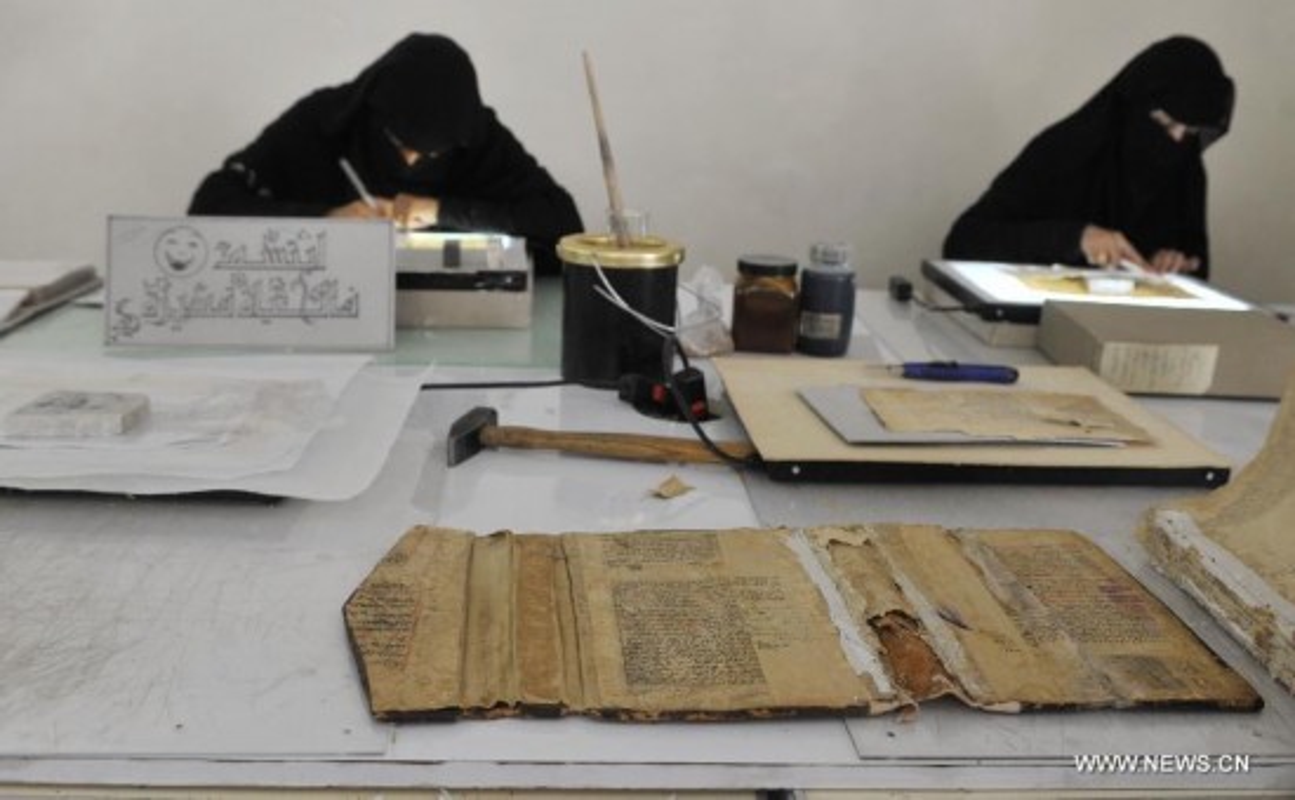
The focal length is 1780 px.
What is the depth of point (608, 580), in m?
1.165
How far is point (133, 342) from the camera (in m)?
1.607
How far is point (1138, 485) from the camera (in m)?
1.370
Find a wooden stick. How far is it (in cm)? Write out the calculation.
Pixel: (606, 158)
Endpoints: (585, 52), (625, 245)
Apparent size = √((625 − 585)² + (245 − 52)²) = 197 px
True size ≈ 17.1 cm
Distance = focal length × true size ÷ apparent size = 1780 × 17.1 ÷ 197 = 154.5 cm
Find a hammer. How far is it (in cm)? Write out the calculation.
Pixel: (578, 443)
Endpoints: (450, 434), (754, 452)
Apparent size = √((754 − 450)² + (452 − 434)²) = 305 px
True size ≈ 23.8 cm
Distance = focal length × true size ÷ apparent size = 1780 × 23.8 ÷ 305 = 138.9 cm
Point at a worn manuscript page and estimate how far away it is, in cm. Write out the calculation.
Pixel: (768, 624)
Endpoints: (352, 624), (1249, 688)
Apparent size = √((1249 − 352)² + (688 − 624)²) = 899 px
True size ≈ 56.9 cm
Distance = focal length × true size ÷ apparent size = 1780 × 56.9 ÷ 899 = 112.7 cm
